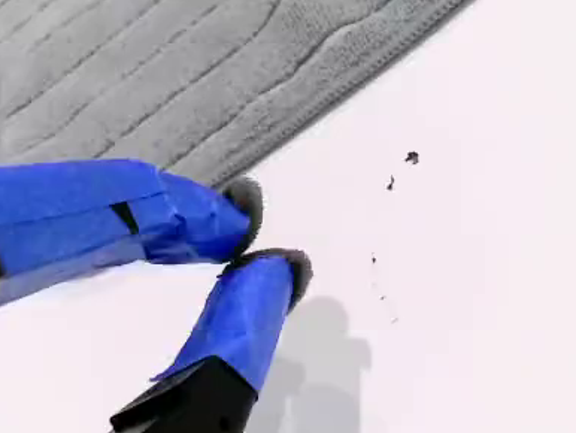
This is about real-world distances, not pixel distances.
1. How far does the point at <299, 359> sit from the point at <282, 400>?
Close to 1.0 cm.
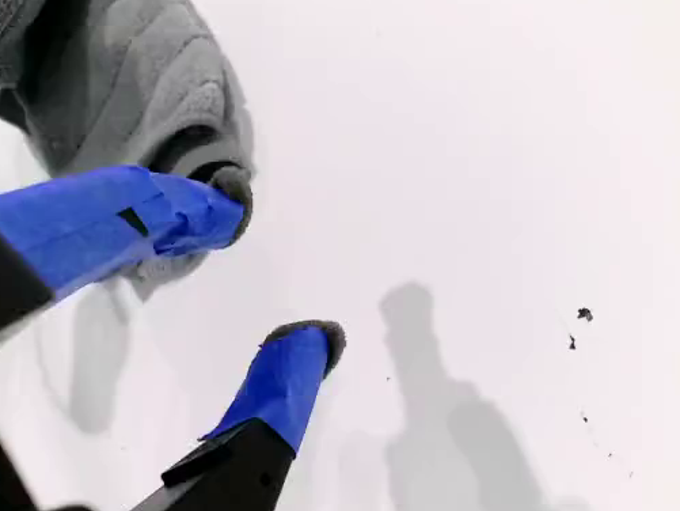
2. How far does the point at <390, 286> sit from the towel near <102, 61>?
Close to 15.1 cm.
